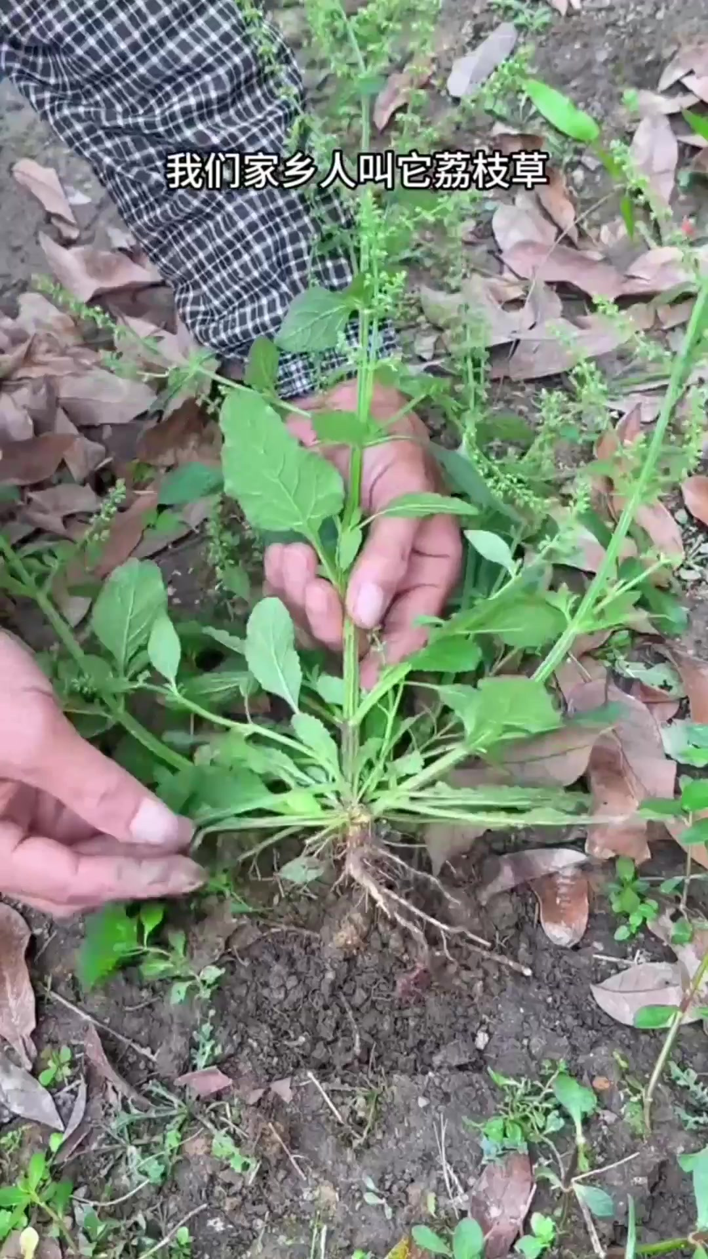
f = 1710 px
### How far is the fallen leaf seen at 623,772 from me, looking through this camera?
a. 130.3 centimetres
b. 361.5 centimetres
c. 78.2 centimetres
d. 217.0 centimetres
c. 78.2 centimetres

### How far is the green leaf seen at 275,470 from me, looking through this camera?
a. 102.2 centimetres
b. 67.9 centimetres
b. 67.9 centimetres

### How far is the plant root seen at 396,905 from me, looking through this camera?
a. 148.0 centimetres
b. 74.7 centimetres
b. 74.7 centimetres

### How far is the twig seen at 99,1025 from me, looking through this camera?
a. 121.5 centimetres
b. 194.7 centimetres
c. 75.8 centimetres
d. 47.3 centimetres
c. 75.8 centimetres

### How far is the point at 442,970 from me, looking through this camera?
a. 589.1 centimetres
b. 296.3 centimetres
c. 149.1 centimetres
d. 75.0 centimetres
d. 75.0 centimetres

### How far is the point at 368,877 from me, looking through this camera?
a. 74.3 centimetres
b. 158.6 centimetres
a. 74.3 centimetres

